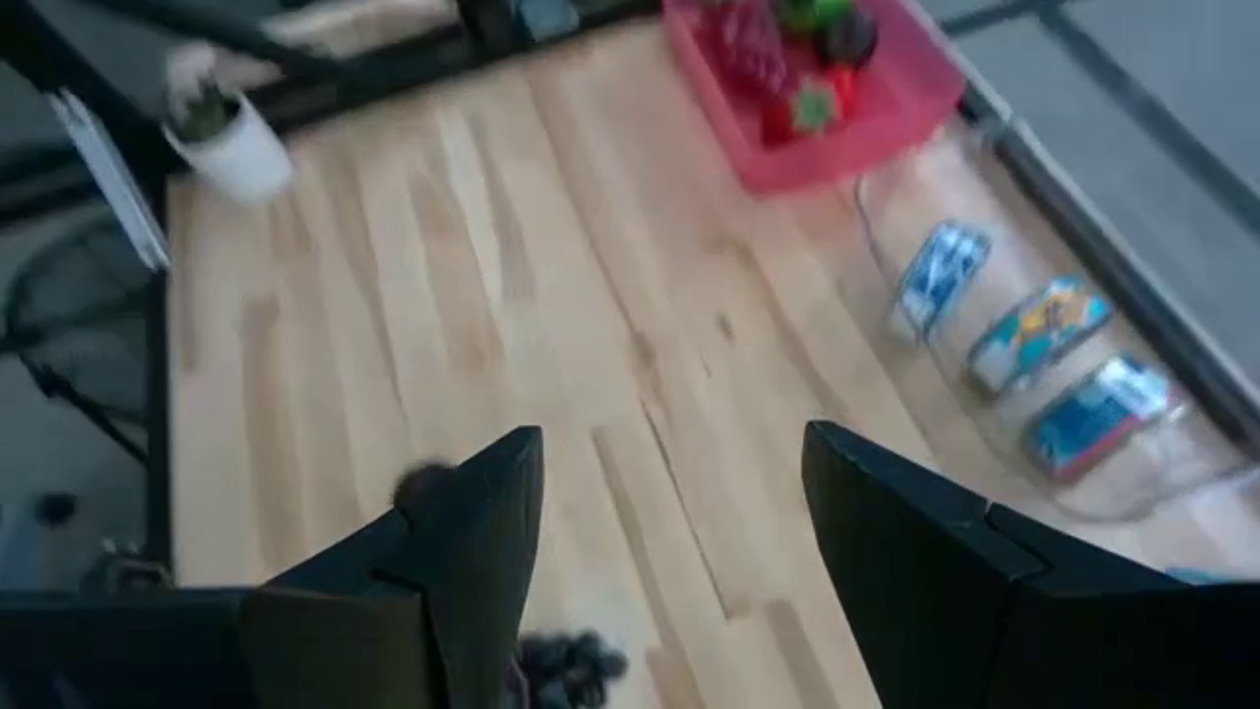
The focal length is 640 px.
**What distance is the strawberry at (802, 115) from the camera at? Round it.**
About 0.52 metres.

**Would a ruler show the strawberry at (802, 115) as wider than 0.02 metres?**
Yep.

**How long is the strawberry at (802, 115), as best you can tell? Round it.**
About 0.06 metres.

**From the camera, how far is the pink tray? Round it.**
About 0.56 metres.

